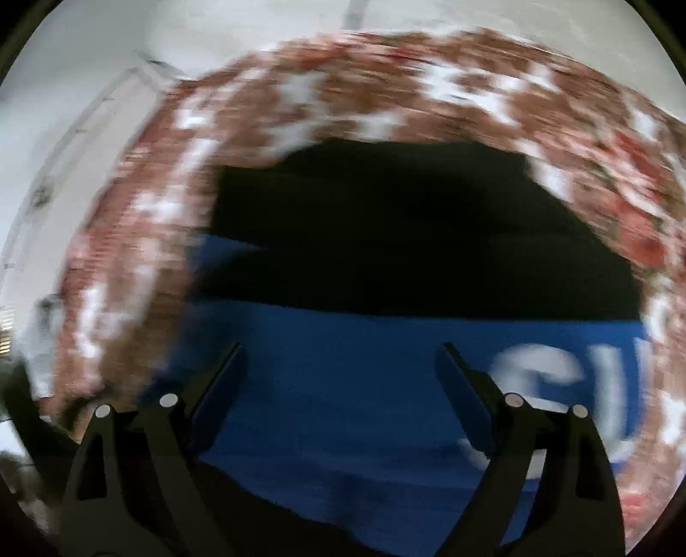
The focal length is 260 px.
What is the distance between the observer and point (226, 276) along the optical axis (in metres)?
0.26

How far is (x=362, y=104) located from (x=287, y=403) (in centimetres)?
42.9

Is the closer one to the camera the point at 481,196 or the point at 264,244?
the point at 481,196

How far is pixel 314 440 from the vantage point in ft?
0.65

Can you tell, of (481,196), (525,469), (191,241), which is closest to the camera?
(525,469)

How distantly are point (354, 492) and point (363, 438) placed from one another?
0.05 meters

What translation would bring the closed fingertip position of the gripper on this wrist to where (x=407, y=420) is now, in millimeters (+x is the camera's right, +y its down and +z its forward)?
(51, 78, 57)

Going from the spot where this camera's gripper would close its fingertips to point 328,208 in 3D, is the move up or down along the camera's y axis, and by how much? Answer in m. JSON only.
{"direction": "up", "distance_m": 0.104}

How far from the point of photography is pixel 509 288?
8.05 inches

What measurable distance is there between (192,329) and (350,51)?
1.883 feet

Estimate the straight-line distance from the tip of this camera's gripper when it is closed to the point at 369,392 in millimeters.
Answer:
97

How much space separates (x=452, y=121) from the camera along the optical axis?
1.046 ft

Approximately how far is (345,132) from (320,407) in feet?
1.17

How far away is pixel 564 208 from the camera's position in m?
0.22

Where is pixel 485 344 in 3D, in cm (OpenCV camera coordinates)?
(12.0, 5.5, 19.5)

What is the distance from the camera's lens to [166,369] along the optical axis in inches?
9.52

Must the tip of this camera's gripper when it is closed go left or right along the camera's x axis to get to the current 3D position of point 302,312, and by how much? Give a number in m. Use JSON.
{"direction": "left", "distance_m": 0.037}

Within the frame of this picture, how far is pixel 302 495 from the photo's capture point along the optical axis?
176mm

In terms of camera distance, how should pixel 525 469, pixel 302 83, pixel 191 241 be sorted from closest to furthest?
1. pixel 525 469
2. pixel 191 241
3. pixel 302 83

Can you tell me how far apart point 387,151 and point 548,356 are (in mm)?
257

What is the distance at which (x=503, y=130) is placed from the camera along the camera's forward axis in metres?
0.29

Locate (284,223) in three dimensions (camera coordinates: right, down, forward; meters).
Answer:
(-0.058, -0.055, 0.258)

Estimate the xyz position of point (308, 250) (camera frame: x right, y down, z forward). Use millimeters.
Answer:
(-32, -26, 248)

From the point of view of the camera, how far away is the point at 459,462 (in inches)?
6.34

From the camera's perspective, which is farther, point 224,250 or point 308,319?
point 224,250

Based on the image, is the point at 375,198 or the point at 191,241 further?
the point at 191,241

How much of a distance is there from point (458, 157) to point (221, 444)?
37.7 centimetres
